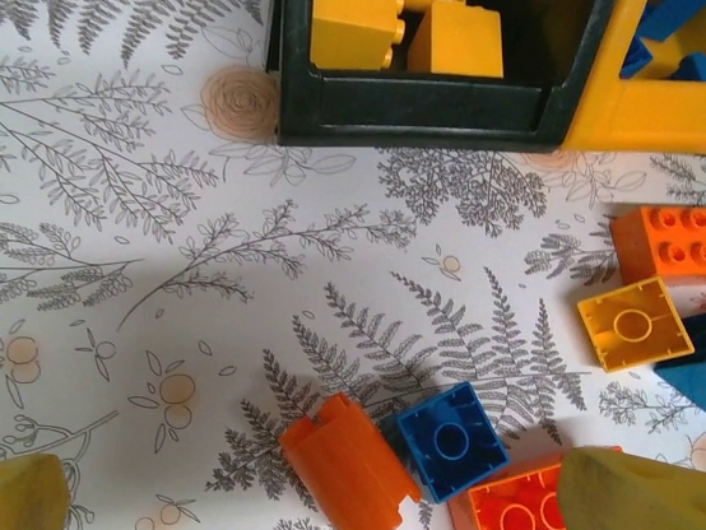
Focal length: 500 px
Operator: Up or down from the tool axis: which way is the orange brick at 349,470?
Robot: down
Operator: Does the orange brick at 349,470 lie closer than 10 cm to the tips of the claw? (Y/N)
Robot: Y
